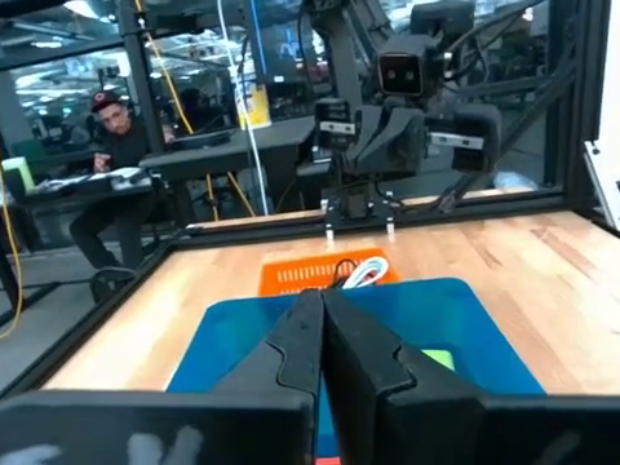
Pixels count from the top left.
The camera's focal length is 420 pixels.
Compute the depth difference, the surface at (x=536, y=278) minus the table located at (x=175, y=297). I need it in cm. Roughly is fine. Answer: -8
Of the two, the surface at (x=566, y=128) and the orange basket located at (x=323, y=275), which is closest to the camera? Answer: orange basket located at (x=323, y=275)
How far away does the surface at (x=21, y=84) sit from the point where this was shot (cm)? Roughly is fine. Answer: 336
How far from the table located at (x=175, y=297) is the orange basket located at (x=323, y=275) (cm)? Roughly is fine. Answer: 23
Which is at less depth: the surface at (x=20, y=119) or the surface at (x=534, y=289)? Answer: surface at (x=534, y=289)
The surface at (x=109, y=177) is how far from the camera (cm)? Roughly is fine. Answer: 212
